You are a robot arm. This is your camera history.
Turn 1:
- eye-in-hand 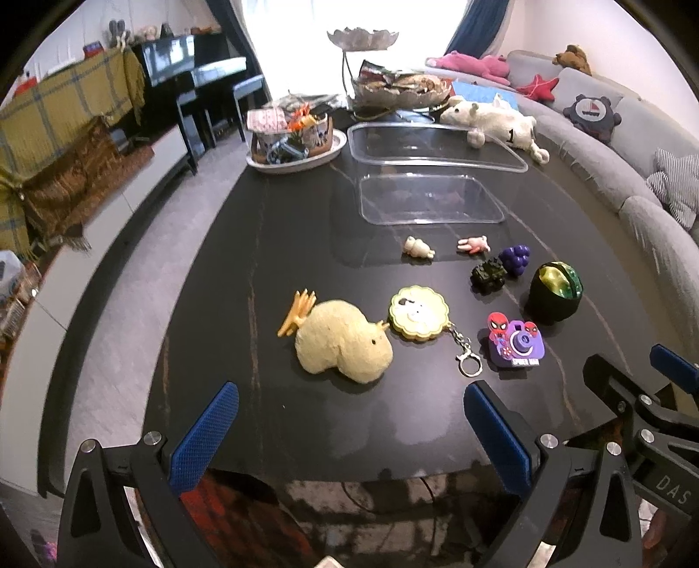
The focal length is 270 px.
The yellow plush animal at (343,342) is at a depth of 0.201 m.
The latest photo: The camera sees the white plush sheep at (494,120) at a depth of 0.486 m.
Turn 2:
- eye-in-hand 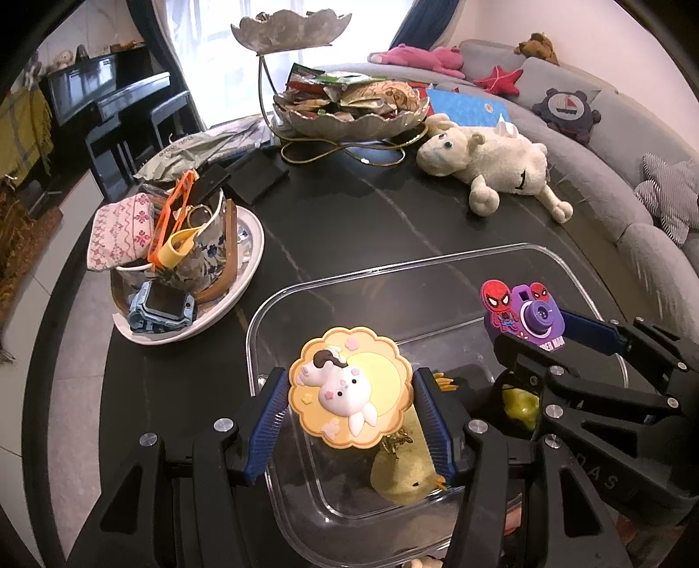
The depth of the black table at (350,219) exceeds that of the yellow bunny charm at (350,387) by 0.224 m.
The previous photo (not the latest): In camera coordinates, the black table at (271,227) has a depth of 0.357 m.
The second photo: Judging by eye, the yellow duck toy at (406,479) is 0.134 m from the camera.
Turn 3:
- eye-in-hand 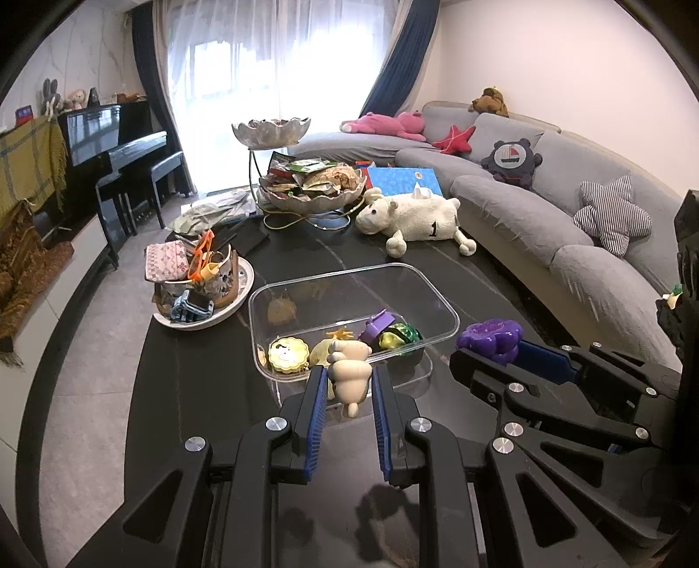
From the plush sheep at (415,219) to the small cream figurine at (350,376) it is 0.563 m.
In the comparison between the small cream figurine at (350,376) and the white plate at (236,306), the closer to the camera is the small cream figurine.
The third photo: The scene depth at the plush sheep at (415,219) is 0.602 m.
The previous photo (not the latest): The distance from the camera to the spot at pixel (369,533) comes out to 0.145 m.
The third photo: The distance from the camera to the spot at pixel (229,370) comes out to 0.349 m.
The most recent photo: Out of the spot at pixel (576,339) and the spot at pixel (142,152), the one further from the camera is the spot at pixel (142,152).
